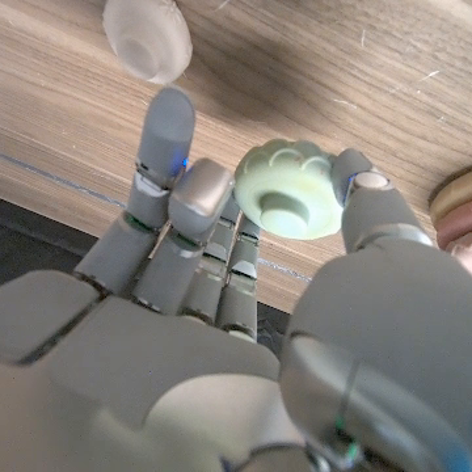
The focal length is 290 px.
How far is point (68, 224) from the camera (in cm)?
64.2
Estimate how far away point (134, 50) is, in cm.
16.1
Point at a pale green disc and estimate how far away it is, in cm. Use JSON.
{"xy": [287, 193], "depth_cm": 13.3}
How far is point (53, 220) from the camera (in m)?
0.656
